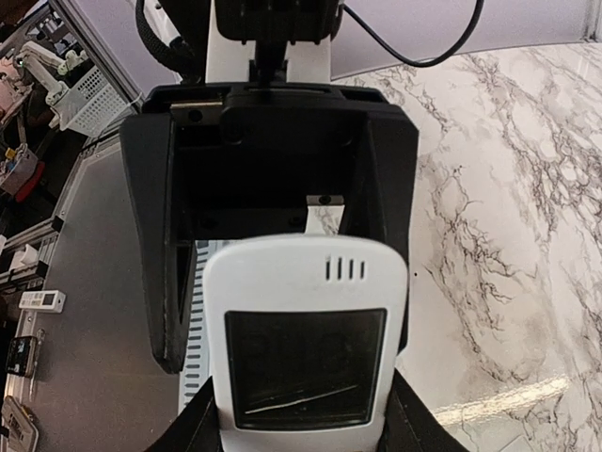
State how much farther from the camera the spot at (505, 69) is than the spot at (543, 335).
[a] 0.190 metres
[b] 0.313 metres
[a] 0.190 metres
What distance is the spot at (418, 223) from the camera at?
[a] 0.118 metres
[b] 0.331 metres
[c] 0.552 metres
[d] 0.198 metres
[b] 0.331 metres
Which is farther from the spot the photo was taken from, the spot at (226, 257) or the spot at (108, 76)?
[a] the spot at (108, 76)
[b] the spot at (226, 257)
[a] the spot at (108, 76)
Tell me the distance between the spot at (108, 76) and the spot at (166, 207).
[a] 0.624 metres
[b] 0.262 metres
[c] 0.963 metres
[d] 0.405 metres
[a] 0.624 metres
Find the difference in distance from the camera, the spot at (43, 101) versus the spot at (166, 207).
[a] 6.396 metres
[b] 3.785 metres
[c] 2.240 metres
[c] 2.240 metres
